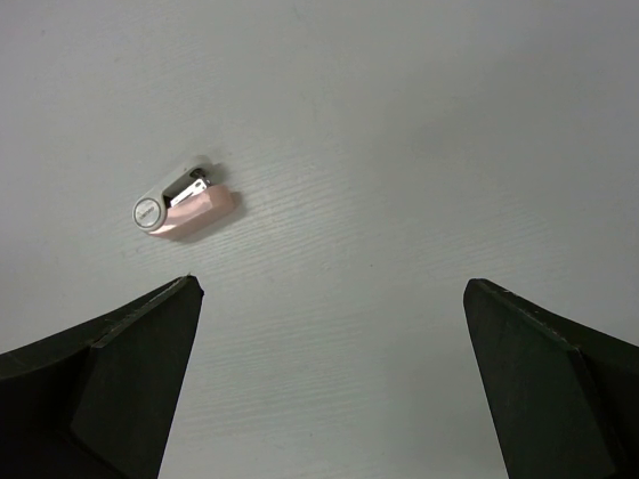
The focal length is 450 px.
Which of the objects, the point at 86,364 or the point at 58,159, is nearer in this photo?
the point at 86,364

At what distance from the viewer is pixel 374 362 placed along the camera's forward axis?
0.920ft

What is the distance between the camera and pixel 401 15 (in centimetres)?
30.2

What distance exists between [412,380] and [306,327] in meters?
0.074

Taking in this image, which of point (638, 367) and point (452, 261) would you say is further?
point (452, 261)

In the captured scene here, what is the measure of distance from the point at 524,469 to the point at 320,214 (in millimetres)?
214

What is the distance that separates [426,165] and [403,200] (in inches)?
1.04

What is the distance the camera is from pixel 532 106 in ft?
0.897

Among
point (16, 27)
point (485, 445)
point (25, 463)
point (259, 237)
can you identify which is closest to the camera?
point (25, 463)

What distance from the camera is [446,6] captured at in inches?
11.60

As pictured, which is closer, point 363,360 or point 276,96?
point 363,360

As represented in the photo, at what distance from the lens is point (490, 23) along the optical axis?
0.286 meters

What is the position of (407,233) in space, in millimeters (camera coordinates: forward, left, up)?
(284, -56, 4)

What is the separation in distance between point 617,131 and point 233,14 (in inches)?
10.88

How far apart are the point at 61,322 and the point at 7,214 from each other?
0.342 feet

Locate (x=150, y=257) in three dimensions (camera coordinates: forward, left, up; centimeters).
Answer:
(32.9, 12.3, -1.3)

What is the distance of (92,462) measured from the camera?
0.087 metres

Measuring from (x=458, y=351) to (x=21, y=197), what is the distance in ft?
1.161

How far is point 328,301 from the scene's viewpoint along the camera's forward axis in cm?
29.2

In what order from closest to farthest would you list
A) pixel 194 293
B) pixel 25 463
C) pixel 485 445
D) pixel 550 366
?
pixel 25 463, pixel 550 366, pixel 194 293, pixel 485 445

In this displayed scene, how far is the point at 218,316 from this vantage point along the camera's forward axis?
31.0 centimetres

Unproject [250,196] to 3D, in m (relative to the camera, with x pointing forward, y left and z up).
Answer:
(0.315, 0.048, 0.030)

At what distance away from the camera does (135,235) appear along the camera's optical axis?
33.4 centimetres
